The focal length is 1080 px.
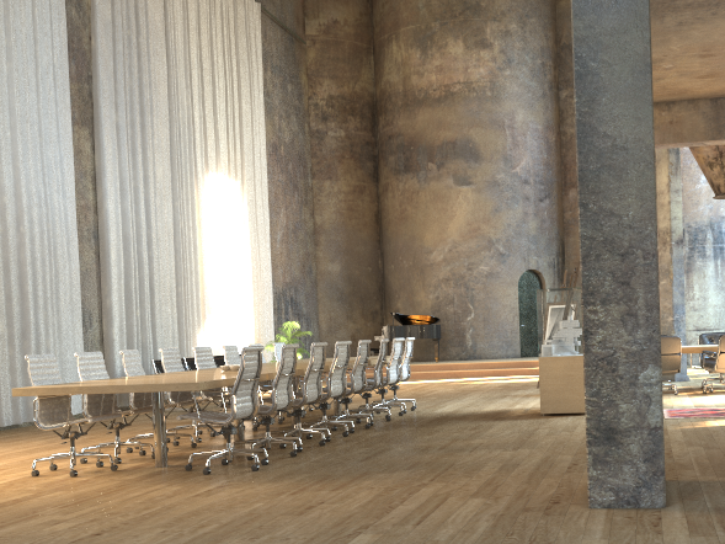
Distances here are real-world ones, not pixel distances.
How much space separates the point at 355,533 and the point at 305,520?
1.97 feet

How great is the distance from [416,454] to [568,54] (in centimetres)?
2179

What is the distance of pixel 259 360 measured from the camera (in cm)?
919

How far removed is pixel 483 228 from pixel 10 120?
14.7 m

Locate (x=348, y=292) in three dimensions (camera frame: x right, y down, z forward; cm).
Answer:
(-35, 56, 2927)

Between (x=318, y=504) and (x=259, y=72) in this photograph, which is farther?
(x=259, y=72)

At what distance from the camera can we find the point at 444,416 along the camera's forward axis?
13.6 meters

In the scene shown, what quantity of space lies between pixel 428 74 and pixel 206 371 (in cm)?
1804

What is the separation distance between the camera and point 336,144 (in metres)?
29.4

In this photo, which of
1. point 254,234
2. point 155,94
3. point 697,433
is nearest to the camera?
point 697,433

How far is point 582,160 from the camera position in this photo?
628cm

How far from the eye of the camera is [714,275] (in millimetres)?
26247

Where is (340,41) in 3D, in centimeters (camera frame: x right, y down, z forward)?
(-55, -610, 2972)

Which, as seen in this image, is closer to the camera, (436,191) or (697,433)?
(697,433)

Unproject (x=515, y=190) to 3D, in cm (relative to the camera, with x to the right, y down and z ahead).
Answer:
(393, -209, 2794)

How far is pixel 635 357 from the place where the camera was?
615cm

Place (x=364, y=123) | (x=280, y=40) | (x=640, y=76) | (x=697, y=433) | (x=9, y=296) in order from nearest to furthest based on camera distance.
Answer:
1. (x=640, y=76)
2. (x=697, y=433)
3. (x=9, y=296)
4. (x=280, y=40)
5. (x=364, y=123)

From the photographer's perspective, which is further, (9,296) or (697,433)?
(9,296)

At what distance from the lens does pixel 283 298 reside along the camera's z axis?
2628 centimetres

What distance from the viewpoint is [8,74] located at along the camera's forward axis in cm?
1534

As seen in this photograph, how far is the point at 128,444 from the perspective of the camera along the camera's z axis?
10.2 meters

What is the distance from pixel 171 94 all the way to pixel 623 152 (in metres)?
15.2

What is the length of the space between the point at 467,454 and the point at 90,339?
949cm
